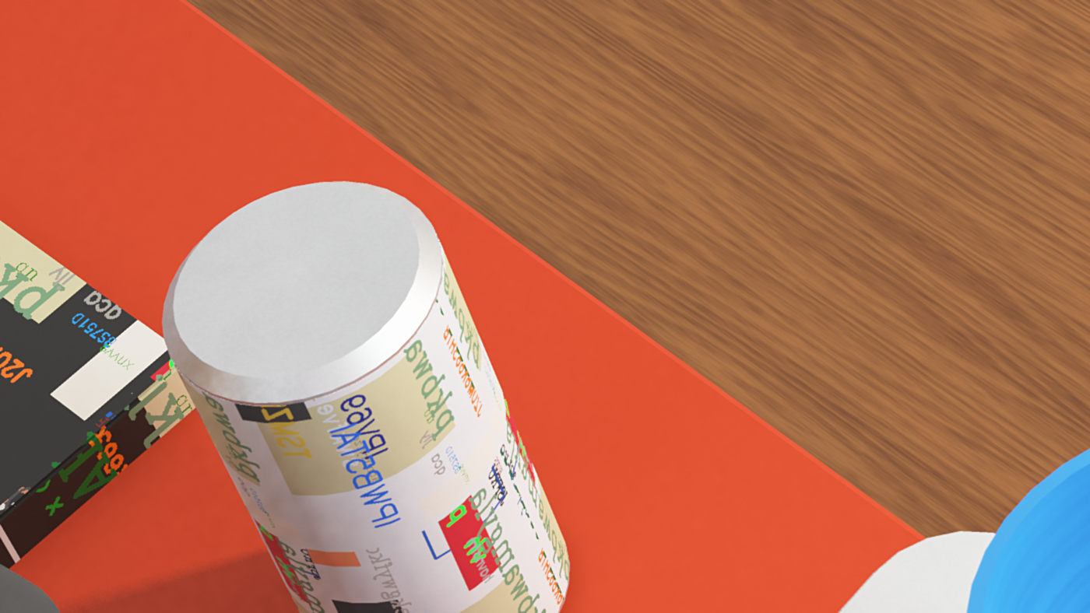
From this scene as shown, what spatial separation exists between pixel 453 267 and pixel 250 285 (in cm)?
16.6

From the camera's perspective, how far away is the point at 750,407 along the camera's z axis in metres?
1.809

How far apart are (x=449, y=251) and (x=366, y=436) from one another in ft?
0.591

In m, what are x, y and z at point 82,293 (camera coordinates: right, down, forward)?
(-0.124, -0.003, 1.055)

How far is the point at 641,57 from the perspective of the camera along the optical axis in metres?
1.980

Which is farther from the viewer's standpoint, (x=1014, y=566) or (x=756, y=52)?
(x=756, y=52)

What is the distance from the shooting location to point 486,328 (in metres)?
1.031

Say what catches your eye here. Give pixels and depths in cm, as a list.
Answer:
- can (361, 409): 87.3 cm

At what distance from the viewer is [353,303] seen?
2.874 feet

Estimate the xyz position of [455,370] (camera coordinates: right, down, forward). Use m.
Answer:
(-0.020, 0.014, 0.890)

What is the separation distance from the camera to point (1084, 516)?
2.407 feet

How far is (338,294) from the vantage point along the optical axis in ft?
2.884

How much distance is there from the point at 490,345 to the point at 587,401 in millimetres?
36

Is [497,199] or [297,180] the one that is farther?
[497,199]

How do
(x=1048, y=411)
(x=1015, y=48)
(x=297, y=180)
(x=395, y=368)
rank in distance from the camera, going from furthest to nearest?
(x=1015, y=48) > (x=1048, y=411) > (x=297, y=180) > (x=395, y=368)

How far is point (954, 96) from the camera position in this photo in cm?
190.6

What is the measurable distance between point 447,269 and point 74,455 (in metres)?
0.171

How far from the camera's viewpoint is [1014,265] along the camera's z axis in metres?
1.824
